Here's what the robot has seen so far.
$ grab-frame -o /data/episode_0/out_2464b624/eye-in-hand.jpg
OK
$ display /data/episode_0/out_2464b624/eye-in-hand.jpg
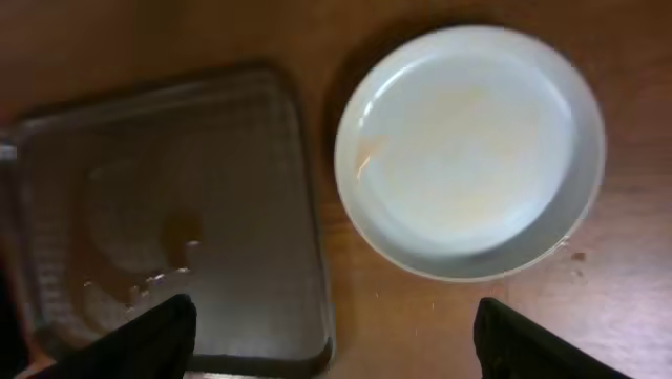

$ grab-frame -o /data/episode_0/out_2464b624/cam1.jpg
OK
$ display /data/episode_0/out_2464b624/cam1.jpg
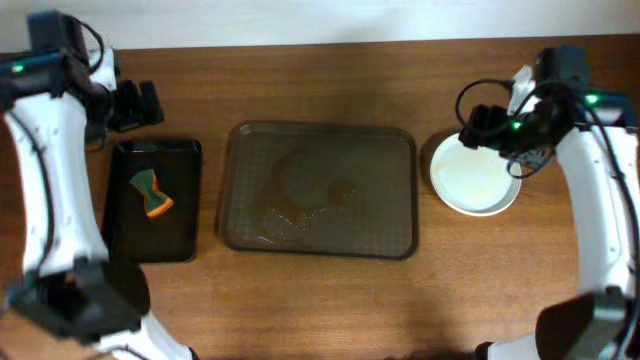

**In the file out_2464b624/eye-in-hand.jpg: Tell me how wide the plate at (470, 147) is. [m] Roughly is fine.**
roughly 0.19 m

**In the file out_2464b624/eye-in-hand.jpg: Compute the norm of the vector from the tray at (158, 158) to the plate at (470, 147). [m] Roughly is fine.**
I get 0.31 m.

